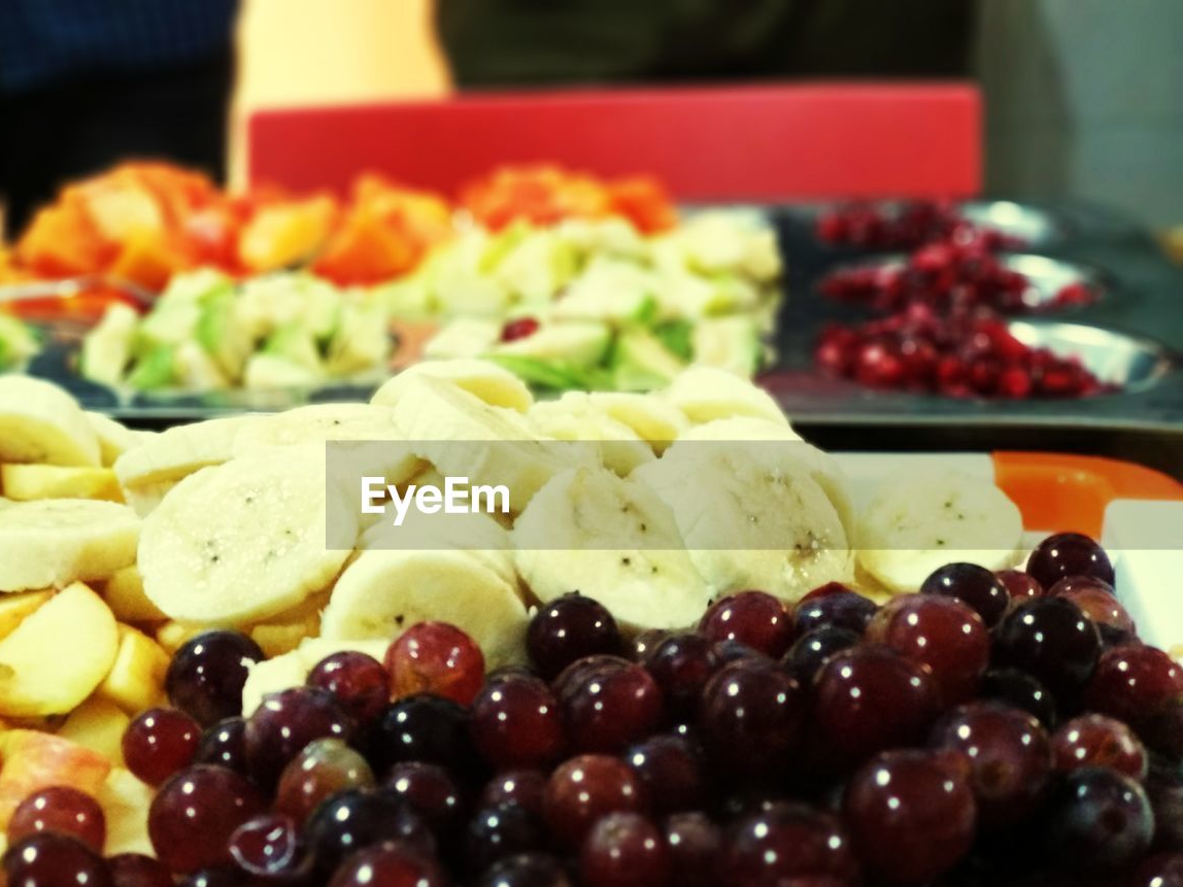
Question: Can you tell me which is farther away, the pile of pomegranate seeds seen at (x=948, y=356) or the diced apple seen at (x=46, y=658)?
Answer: The pile of pomegranate seeds, it's more distant.

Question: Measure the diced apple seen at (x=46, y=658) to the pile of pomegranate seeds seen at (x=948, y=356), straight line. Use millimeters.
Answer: Just about 263 mm.

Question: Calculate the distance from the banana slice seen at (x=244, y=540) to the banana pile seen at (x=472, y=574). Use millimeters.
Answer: It comes to 44 mm.

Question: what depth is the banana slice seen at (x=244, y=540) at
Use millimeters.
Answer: 392 mm, roughly.

